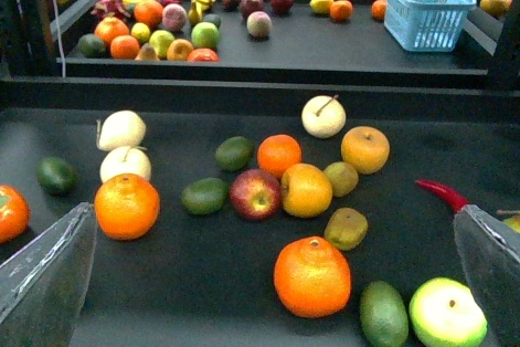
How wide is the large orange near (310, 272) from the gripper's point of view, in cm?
9.3
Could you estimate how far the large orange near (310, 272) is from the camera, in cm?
53.1
